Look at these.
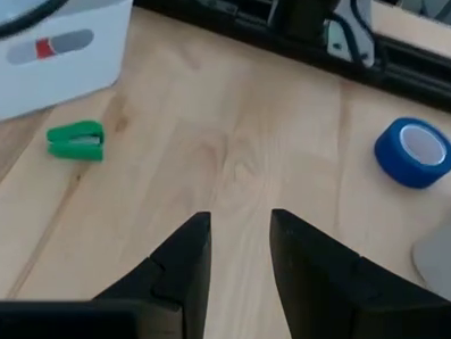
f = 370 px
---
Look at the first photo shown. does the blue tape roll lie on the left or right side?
right

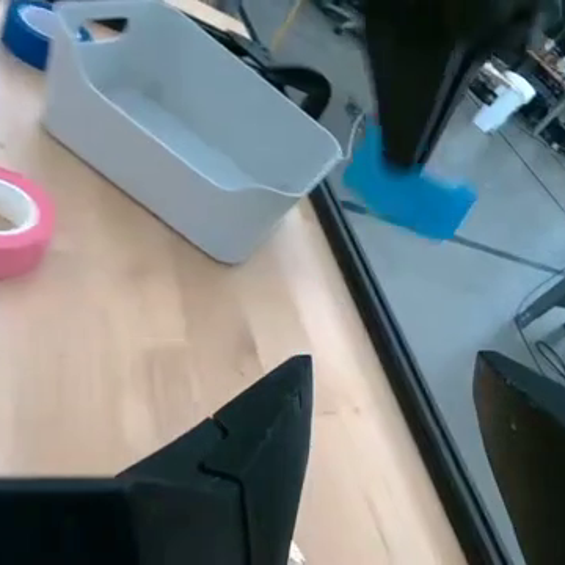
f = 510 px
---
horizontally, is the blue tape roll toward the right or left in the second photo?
left

